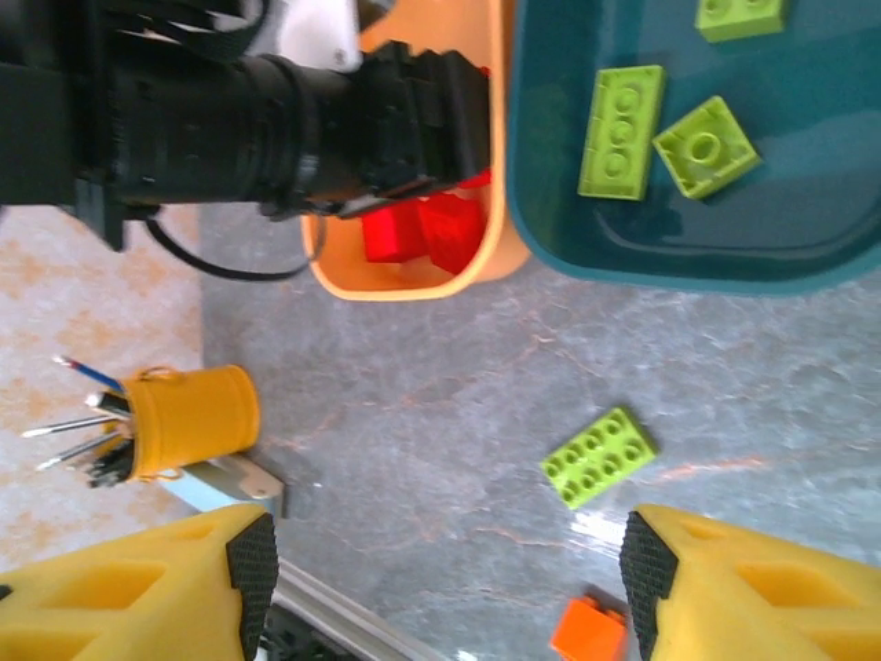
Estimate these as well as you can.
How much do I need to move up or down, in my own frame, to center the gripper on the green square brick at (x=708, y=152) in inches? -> up by 1.5
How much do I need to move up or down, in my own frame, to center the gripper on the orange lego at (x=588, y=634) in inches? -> down by 8.2
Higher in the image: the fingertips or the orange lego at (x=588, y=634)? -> the fingertips
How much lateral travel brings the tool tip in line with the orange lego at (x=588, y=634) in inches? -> right by 3.1
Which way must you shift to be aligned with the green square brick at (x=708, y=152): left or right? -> right
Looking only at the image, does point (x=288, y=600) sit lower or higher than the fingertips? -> lower
